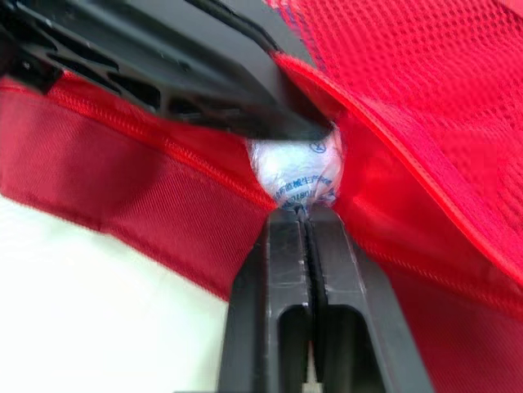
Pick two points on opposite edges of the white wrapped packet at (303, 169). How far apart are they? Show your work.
True size ≈ 2.5 cm
Edge pixels: (256, 177), (341, 164)
Size in pixels = √((341 - 256)² + (177 - 164)²) = 86 px
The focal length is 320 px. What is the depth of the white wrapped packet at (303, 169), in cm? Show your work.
Distance = focal length × true size / size in pixels = 320 × 2.5 / 86 = 9.3 cm
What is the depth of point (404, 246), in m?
0.10
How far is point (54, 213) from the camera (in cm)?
11.2
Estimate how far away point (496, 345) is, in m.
0.09
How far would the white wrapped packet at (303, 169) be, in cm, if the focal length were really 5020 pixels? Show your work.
Distance = focal length × true size / size in pixels = 5020 × 2.5 / 86 = 145.9 cm
